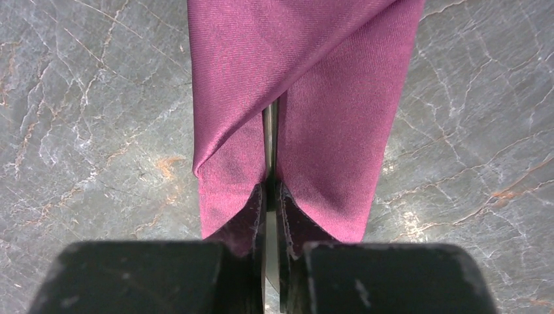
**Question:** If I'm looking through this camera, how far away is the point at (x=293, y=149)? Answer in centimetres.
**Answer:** ~14.3 cm

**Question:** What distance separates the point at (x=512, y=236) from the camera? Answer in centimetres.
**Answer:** ~15.5 cm

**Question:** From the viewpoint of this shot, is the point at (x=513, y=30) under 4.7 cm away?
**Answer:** No

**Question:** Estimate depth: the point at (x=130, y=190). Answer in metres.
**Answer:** ~0.176 m

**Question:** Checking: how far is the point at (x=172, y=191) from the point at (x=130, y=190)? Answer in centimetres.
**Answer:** ~2.8 cm

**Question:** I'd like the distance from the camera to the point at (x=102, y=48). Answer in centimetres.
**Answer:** ~13.6 cm

